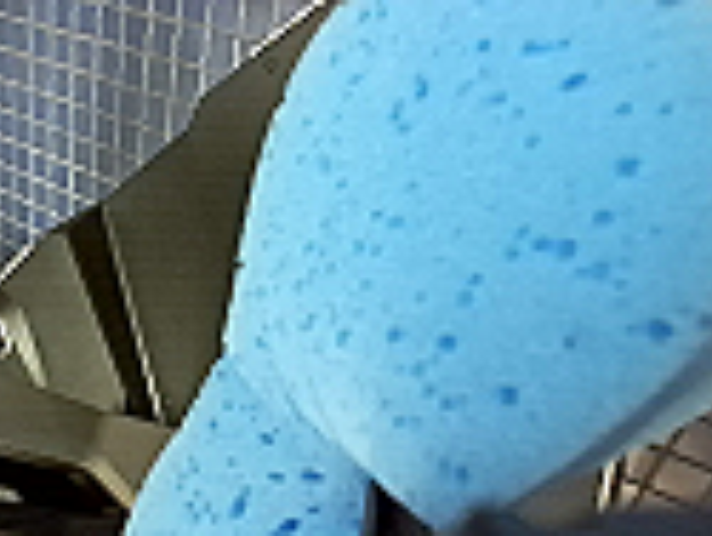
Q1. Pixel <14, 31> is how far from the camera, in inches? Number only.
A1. 31.0

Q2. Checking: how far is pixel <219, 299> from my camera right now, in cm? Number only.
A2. 40.4

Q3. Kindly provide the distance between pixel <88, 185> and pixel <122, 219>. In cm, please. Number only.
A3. 41.6

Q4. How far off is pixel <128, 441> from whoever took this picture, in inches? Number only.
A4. 10.9

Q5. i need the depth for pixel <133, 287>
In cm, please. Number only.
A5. 47.1

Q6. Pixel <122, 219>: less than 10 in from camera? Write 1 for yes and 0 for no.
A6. 0

